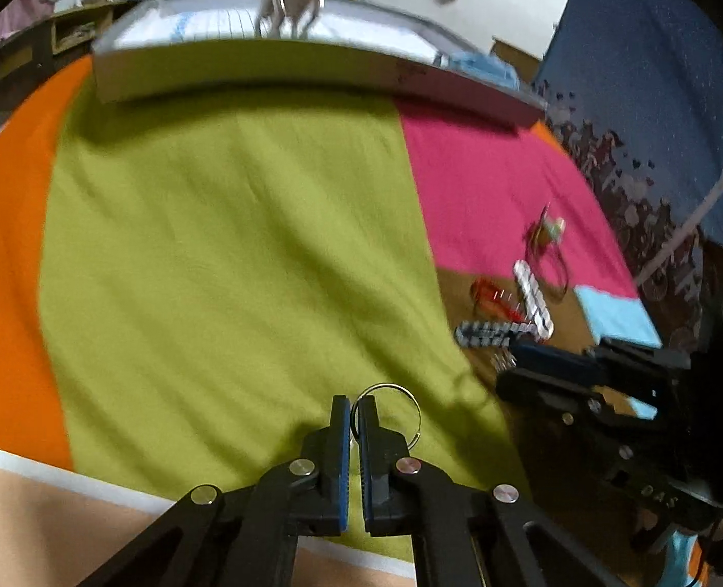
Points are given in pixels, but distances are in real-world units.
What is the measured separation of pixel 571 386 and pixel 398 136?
17.4 centimetres

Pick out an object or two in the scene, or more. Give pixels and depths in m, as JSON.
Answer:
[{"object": "patchwork bedspread", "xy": [234, 255], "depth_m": 0.138}]

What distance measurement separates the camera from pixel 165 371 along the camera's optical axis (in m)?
0.108

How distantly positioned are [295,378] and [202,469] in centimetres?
5.7

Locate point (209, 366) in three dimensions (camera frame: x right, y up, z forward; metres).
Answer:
(-0.063, -0.029, 0.117)

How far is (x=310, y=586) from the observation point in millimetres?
80

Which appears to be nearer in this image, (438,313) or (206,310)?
(206,310)

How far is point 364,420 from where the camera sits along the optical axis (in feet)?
0.331

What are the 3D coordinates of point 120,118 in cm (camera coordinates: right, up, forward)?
(-13.3, 10.4, 11.7)

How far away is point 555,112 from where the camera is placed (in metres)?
0.780

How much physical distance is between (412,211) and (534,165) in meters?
0.159

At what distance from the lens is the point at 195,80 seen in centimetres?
12.2

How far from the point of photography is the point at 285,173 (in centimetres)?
15.1

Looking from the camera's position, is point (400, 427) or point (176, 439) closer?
point (176, 439)

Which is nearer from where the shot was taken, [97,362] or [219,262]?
[97,362]

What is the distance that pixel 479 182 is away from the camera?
0.680ft

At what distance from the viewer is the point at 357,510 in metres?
0.107

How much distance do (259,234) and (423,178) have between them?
0.107 m
